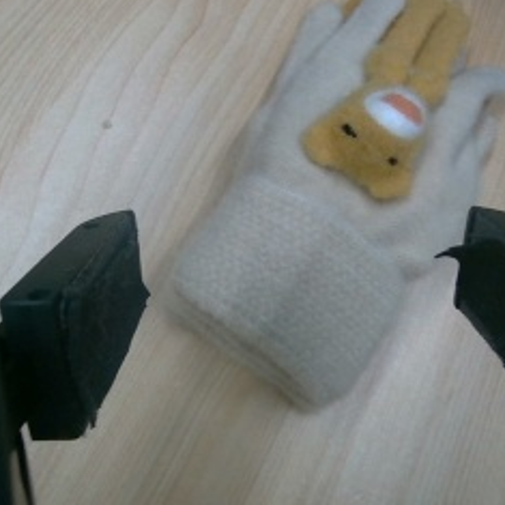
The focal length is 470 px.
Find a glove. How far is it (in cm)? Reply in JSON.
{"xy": [301, 258], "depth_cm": 15.0}
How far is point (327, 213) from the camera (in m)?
0.155
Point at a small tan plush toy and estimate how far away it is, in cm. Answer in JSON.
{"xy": [364, 138], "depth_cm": 15.4}
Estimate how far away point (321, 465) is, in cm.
17.2
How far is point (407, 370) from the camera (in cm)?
18.8
